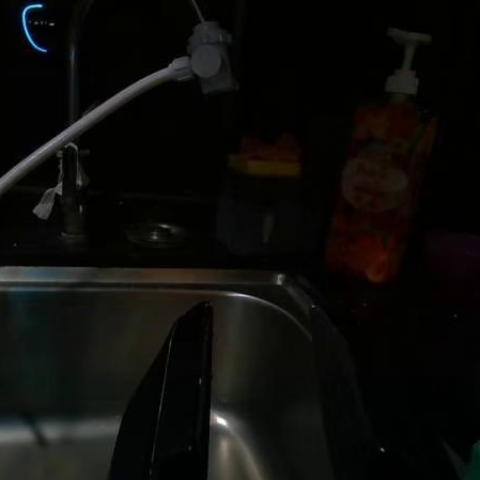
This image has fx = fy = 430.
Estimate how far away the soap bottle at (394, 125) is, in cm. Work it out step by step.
True size ≈ 26.7 cm
Edge pixels: (361, 276), (415, 33)
Size in the image = √((415 − 361)² + (276 − 33)²) = 249 px
Depth = focal length × true size / size in the image = 430 × 26.7 / 249 = 46.1 cm
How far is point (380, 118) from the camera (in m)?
0.469
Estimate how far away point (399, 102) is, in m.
0.467
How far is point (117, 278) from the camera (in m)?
0.497
